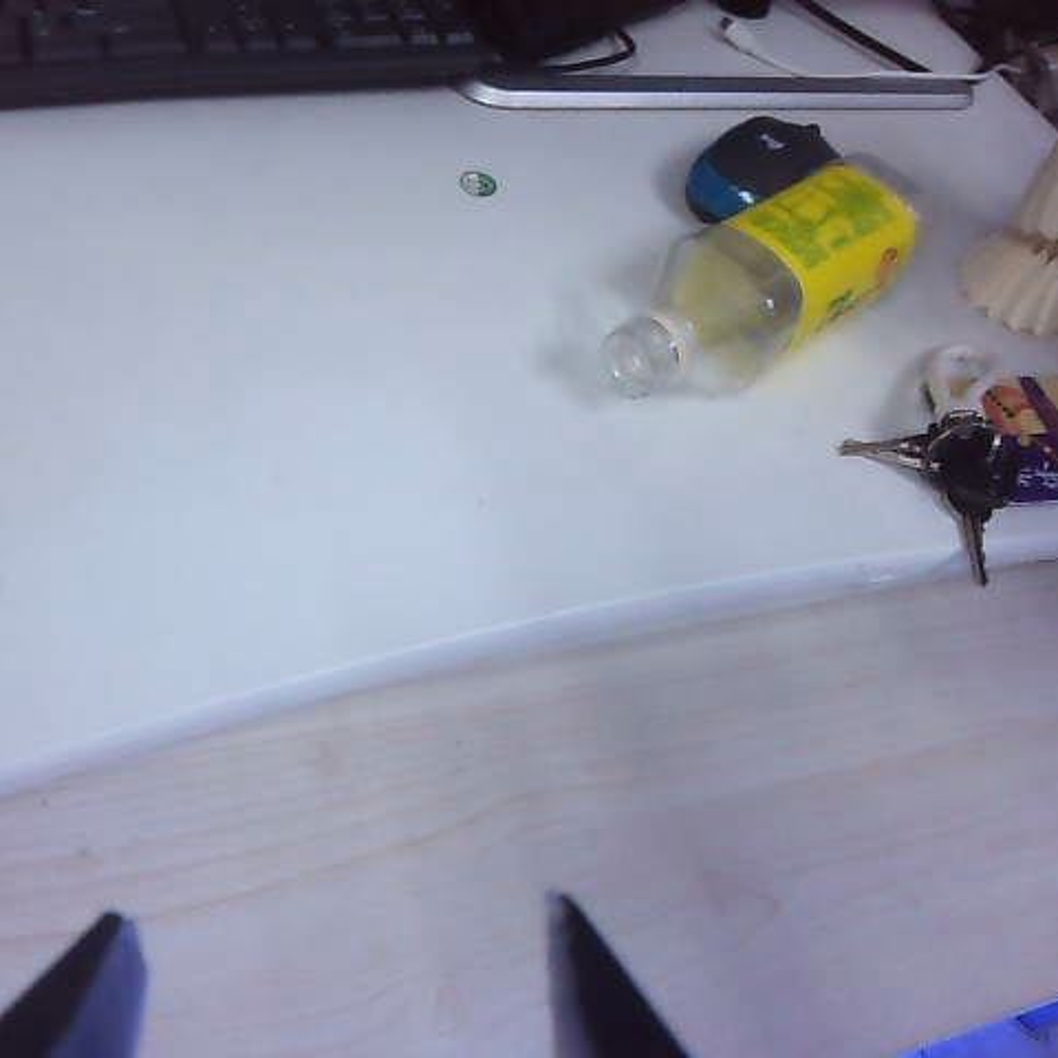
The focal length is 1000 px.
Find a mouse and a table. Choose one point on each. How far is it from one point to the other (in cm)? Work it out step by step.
Mouse: at (757, 155), depth: about 47.4 cm
Table: at (159, 441), depth: about 36.5 cm
Offset in the image plane: about 29.1 cm
Depth offset = 47.4 - 36.5 = 10.9 cm
Straight-line distance = sqrt(offset in the image plane^2 + depth offset^2) = sqrt(29.1^2 + 10.9^2) = 31.1 cm
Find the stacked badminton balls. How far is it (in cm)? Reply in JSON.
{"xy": [1043, 247], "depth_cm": 46.2}
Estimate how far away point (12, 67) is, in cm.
44.4
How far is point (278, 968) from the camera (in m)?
0.320
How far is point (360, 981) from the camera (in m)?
0.322
